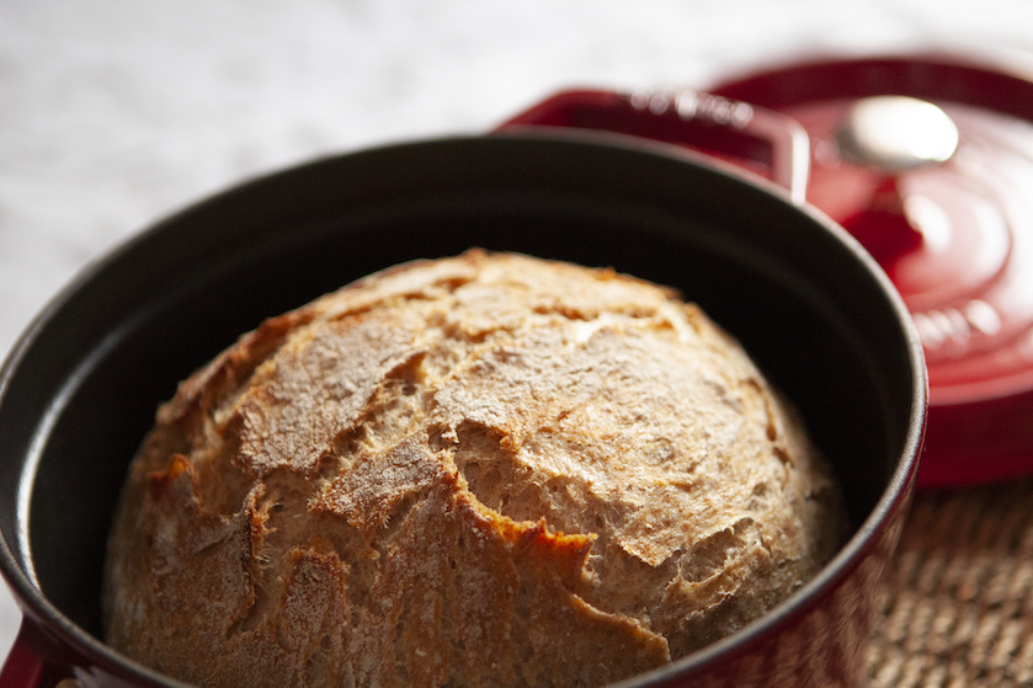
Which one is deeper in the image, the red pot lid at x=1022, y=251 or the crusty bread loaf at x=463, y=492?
red pot lid

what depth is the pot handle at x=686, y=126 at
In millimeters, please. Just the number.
586

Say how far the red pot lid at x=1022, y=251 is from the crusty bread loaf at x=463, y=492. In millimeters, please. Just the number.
276

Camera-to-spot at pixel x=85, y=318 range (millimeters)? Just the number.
498

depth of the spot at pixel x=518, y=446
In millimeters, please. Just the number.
454

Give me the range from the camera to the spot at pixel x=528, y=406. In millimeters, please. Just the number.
463

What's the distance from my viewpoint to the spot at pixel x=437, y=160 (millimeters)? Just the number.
546

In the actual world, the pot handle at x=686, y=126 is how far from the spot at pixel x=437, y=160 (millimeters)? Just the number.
92

